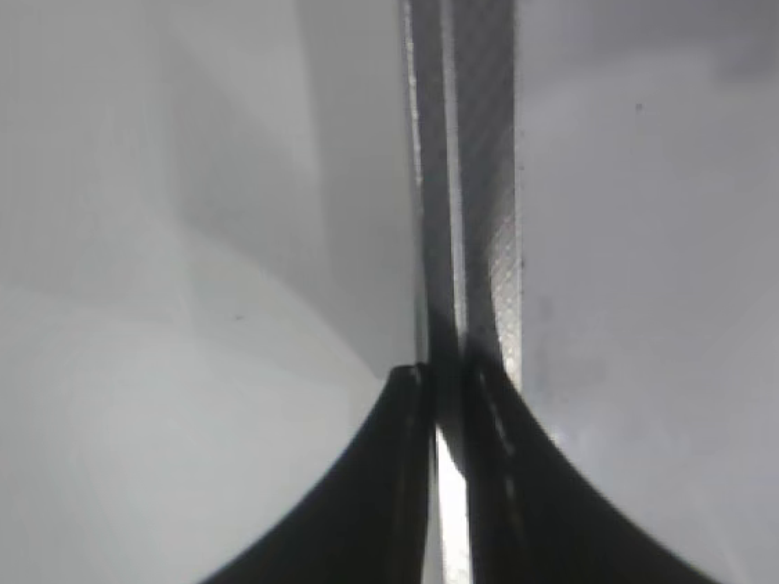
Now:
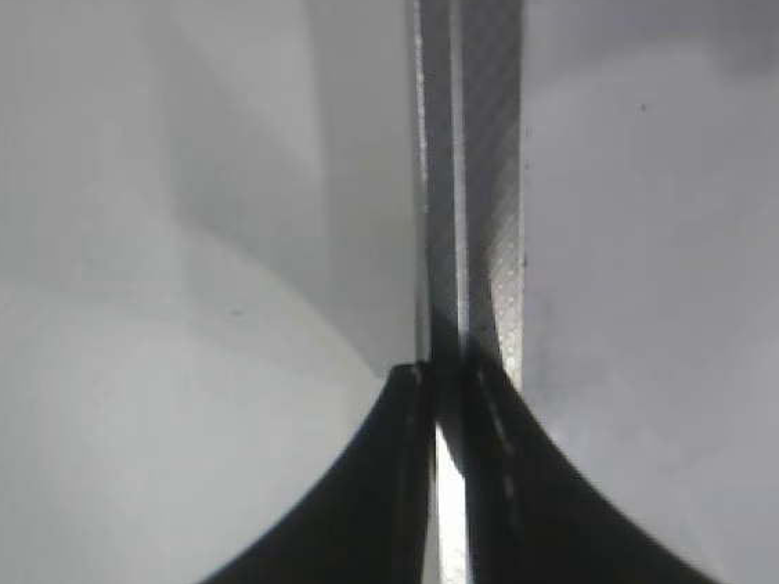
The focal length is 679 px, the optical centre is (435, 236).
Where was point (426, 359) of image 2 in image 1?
[425, 360]
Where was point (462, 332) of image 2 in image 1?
[461, 333]
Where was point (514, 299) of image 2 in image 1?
[512, 300]
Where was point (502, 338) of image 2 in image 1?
[502, 339]
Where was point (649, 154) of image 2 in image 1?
[647, 154]
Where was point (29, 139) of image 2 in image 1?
[34, 146]
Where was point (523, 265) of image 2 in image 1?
[521, 265]
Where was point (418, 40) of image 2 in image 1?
[410, 44]
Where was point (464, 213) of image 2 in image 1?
[462, 216]
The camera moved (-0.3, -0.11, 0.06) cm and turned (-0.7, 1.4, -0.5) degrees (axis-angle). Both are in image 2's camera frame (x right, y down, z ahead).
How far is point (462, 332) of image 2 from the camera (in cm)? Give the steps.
Match in image 1: (461, 333)
Lens distortion: small
Without the rotation = (461, 333) rotated by (0.7, -1.4, 0.5) degrees = (444, 325)
Disparity in x = 444 - 462 = -18 px
Pixels from centre = 444 - 435 = 9 px
Depth = (focal length * move right - pixels from centre * move ahead) / disparity = (679 * (-0.3) - 9 * 0.06) / (-18) = (-203.7 - 0.54) / (-18) = -204.24 / (-18) = 11.3 cm
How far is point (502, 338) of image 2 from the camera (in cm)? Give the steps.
Match in image 1: (502, 339)
Lens distortion: small
Without the rotation = (502, 339) rotated by (0.7, -1.4, 0.5) degrees = (484, 331)
Disparity in x = 484 - 502 = -18 px
Pixels from centre = 484 - 435 = 49 px
Depth = (focal length * move right - pixels from centre * move ahead) / disparity = (679 * (-0.3) - 49 * 0.06) / (-18) = (-203.7 - 2.94) / (-18) = -206.64 / (-18) = 11.5 cm
